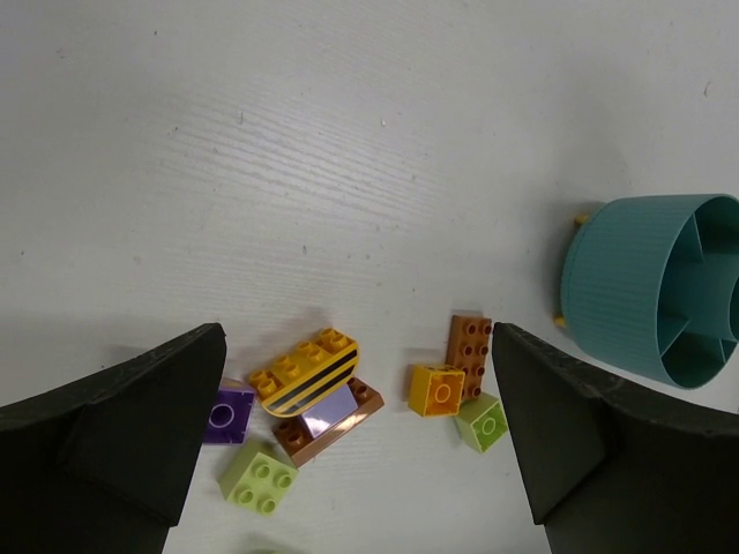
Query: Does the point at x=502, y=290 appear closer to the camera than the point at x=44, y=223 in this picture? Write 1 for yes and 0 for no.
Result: 0
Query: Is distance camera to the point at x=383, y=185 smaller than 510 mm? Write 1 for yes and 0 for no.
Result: 1
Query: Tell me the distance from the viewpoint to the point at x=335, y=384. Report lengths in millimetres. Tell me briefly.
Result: 258 mm, roughly.
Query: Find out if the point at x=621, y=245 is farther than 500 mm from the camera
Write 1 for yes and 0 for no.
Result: 0
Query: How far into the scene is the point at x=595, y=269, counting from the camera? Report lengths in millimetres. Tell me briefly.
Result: It's roughly 344 mm from the lens.
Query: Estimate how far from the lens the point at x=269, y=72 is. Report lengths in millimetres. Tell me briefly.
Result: That's 245 mm.
